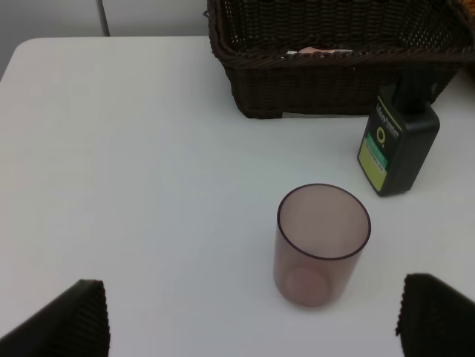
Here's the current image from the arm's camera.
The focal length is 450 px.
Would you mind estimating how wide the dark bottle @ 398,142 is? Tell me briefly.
Around 6.8cm, I'd say.
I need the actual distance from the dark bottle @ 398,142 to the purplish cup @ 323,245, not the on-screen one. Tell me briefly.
Approximately 11.4cm.
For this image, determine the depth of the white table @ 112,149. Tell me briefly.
49.7cm, roughly.
